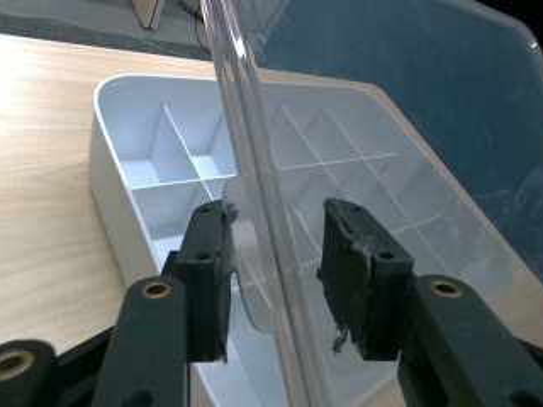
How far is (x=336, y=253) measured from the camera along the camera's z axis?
92 mm

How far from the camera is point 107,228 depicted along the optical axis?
24.3 centimetres

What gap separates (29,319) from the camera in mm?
201

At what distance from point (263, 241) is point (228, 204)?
17mm

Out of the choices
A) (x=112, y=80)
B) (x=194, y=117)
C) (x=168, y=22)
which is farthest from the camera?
(x=168, y=22)

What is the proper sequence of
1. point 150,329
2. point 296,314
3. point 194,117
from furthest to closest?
point 194,117 → point 296,314 → point 150,329

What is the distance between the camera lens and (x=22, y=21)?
3.995ft

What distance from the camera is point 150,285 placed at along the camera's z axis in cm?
6.9

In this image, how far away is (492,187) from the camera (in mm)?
243

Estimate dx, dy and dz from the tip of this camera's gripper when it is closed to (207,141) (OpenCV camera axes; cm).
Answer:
(-6.0, -6.3, 21.5)

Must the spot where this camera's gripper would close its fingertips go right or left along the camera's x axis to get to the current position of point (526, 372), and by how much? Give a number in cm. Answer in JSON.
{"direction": "right", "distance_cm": 3.2}

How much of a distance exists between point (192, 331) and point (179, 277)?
0.039 ft

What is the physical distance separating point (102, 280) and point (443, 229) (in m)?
0.210

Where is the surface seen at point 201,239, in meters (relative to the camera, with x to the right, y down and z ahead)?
(-0.016, 0.008, 0.082)

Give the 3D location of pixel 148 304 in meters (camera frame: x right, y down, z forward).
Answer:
(-0.022, 0.018, 0.064)

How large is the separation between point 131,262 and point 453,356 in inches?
7.60

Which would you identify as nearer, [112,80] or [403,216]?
[403,216]

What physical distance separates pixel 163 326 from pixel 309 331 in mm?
40

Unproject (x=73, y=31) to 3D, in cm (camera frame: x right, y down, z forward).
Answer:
(-73.5, -64.1, 131.6)

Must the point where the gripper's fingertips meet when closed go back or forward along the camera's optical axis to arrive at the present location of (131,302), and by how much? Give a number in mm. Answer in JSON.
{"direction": "back", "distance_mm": 50}

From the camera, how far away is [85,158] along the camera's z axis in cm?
28.1

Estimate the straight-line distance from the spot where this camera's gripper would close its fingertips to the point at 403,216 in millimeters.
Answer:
106

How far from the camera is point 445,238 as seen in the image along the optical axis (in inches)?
8.16

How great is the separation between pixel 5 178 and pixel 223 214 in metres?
0.224

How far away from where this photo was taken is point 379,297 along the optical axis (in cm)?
7.6

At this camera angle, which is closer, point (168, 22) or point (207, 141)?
point (207, 141)

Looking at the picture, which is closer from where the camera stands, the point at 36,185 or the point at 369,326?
the point at 369,326
